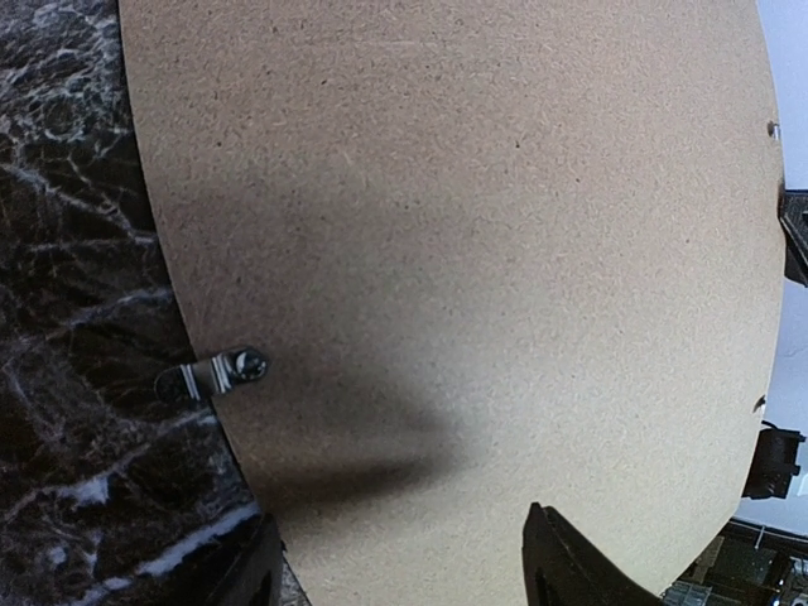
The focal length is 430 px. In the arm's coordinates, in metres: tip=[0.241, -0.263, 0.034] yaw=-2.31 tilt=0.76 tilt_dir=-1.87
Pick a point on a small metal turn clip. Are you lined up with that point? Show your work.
Small metal turn clip: at (217, 375)
Spot straight below the gripper: (365, 508)
Error right in the picture ≈ -0.031 m
Error up in the picture ≈ 0.040 m
Picture right, in the arm's axes = (cos(yaw), sin(yaw)) = (cos(-2.31), sin(-2.31)) = (-0.674, -0.739)
Picture up, in the arm's axes = (-sin(yaw), cos(yaw)) = (0.739, -0.674)
Move = error right × picture right + error up × picture up = -0.031 × (-0.674, -0.739) + 0.040 × (0.739, -0.674) = (0.050, -0.004) m
New position = tip + move = (0.241, -0.263) + (0.050, -0.004) = (0.291, -0.267) m
Distance to move = √(0.050² + (-0.004)²) = 0.050 m
Lined up (within 0.02 m)? 0.050 ≥ 0.02, so no
